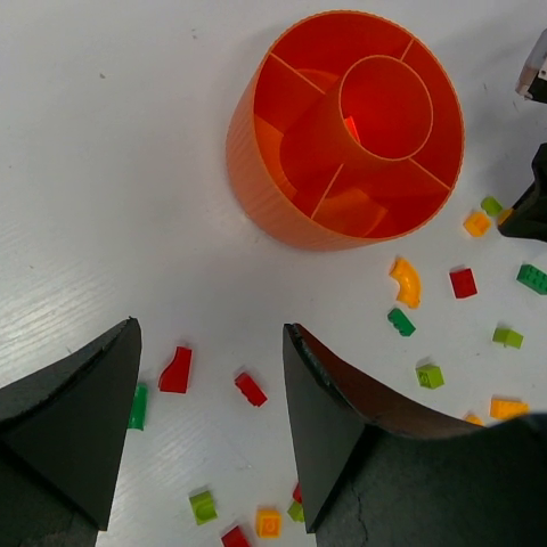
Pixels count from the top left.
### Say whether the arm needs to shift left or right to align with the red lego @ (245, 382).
right

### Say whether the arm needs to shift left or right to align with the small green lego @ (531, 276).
right

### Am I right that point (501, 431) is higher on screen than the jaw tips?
no

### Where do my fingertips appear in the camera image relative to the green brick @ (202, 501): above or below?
above

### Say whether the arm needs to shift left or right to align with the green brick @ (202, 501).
left

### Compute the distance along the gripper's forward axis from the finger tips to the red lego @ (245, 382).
approx. 7.0 centimeters

